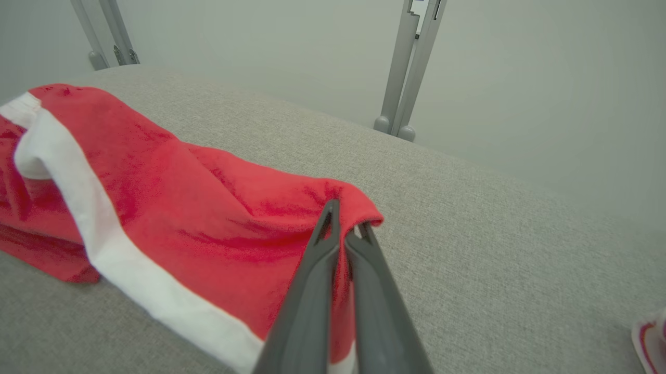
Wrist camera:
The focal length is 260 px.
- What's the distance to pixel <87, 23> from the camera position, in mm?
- 815 millimetres
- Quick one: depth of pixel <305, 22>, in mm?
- 608 millimetres
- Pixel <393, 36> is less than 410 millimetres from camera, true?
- no
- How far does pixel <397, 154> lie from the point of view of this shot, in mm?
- 315 millimetres
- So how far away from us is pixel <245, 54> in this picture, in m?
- 0.74 metres
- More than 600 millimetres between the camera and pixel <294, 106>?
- no
